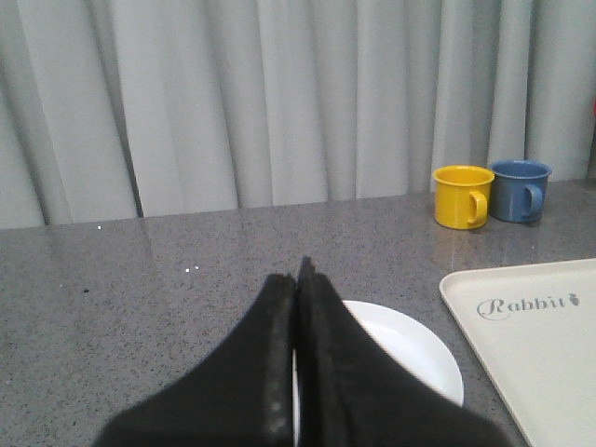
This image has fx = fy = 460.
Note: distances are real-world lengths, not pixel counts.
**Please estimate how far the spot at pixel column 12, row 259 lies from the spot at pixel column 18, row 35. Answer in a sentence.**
I'd say 31.0 cm.

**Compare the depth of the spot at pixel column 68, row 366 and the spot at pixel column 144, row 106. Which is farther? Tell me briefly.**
Farther: the spot at pixel column 144, row 106

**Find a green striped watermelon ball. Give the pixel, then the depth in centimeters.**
I can't answer that: there isn't a green striped watermelon ball in the photo.

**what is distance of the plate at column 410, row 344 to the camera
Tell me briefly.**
40.4 cm or so.

